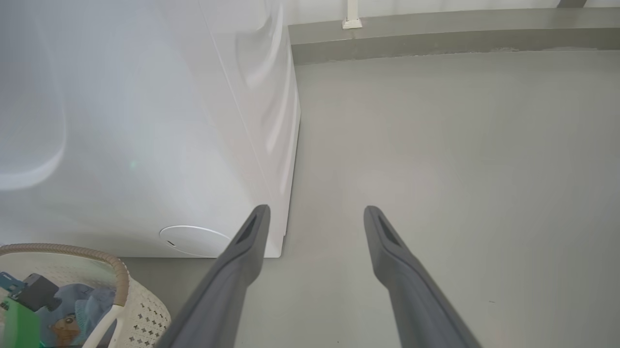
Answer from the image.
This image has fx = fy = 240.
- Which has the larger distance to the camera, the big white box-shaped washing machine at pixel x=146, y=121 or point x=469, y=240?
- point x=469, y=240
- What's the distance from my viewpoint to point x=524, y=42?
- ~0.795 metres
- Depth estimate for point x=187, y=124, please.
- ~0.187 metres
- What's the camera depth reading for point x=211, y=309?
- ~0.061 metres
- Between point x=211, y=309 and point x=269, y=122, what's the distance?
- ~0.310 metres
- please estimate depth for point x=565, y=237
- ~0.387 metres
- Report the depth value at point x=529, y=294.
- ~0.341 metres
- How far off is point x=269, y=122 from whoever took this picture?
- ~0.341 metres
